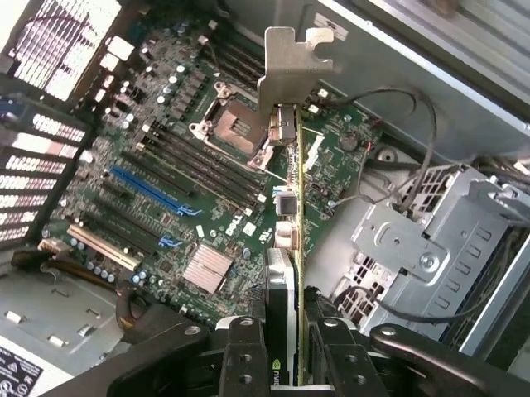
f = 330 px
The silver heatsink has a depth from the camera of 14.5 in.
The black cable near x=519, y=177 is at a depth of 10.9 in.
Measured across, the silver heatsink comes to 1.6 in.
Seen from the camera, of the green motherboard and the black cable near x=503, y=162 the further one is the green motherboard.
